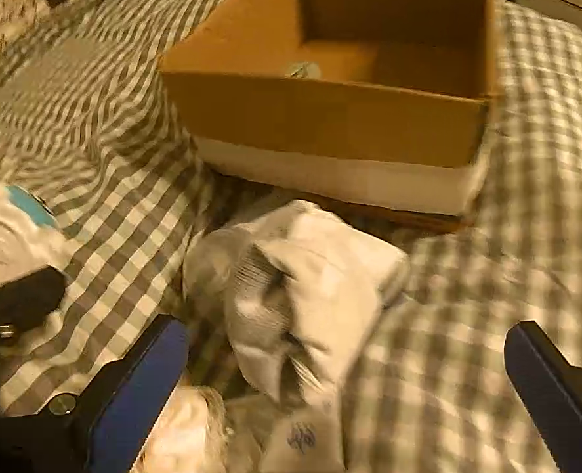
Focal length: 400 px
What's the camera's distance to the grey-and-white checked bed cover near (545, 239)?
1. 0.355 meters 2. 0.195 meters
2.
Measure how far the grey-and-white checked bed cover near (545, 239) and the surface at (279, 420) are from each other.
1. 0.100 meters 2. 0.169 meters
2.
What distance separates the surface at (33, 31) from the surface at (527, 311)?
1. 0.286 meters 2. 0.189 meters 3. 0.656 meters 4. 0.433 meters
3.
Can you measure the surface at (241, 308) to the surface at (57, 319)?
1. 0.333 meters 2. 0.555 meters 3. 0.200 meters 4. 0.120 meters
4.
Quick check: how far is the surface at (281, 97) from the surface at (531, 360)?
1. 0.230 meters 2. 0.159 meters
2.
Is the surface at (279, 420) more than 0.1 meters from where the picture was taken?
1. No 2. Yes
2.
